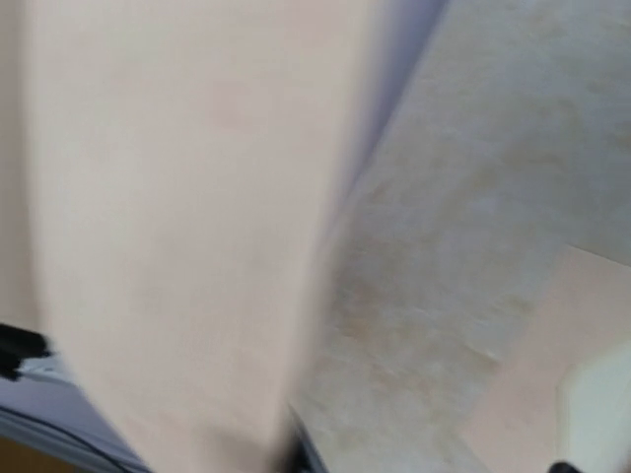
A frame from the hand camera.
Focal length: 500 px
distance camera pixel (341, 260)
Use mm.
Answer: 710 millimeters.
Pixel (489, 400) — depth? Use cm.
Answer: 34.1 centimeters.
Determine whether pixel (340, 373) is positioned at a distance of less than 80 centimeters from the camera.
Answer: Yes.
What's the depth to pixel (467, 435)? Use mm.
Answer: 344 millimeters.
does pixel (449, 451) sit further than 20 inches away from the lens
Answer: No.
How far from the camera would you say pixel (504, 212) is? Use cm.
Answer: 42.4 centimeters.
